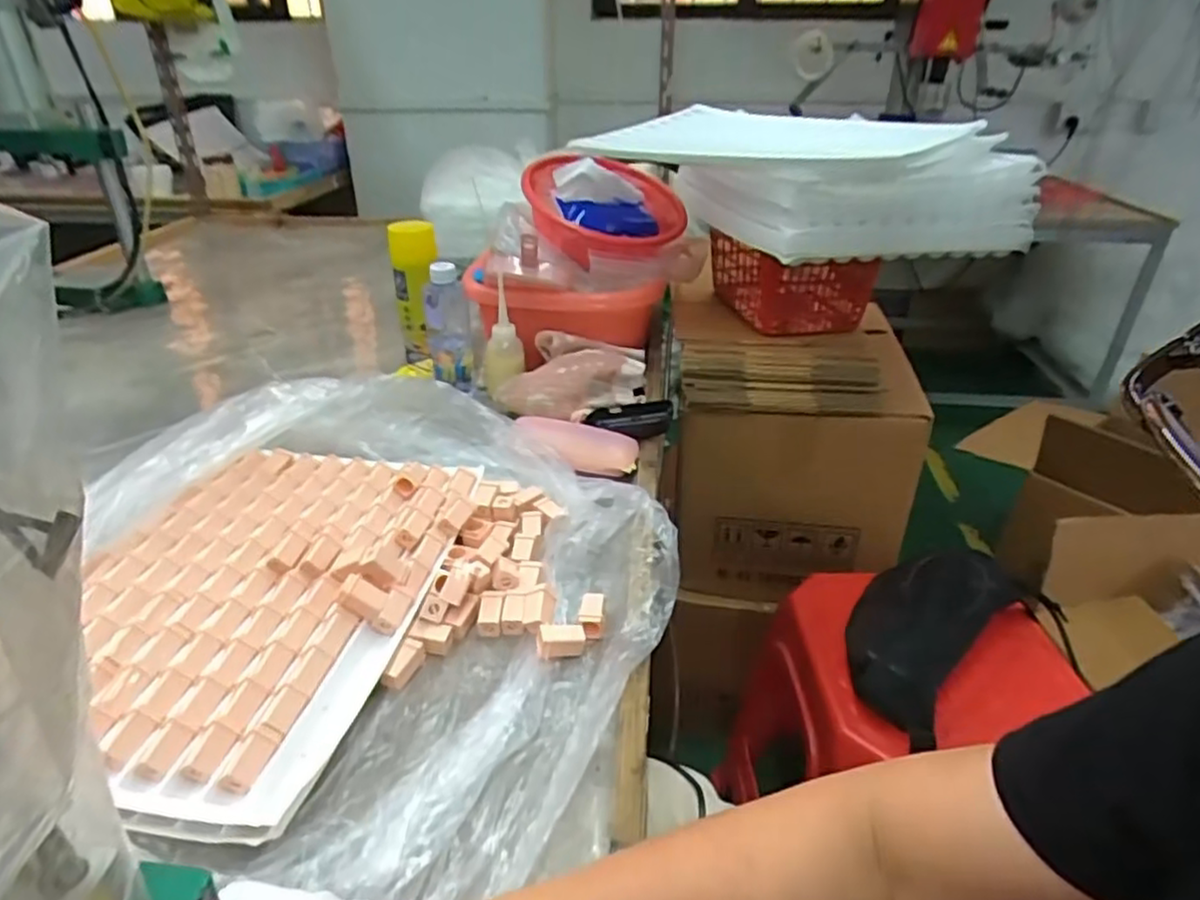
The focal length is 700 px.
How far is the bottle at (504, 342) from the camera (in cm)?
90.5
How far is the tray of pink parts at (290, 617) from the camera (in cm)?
58.2
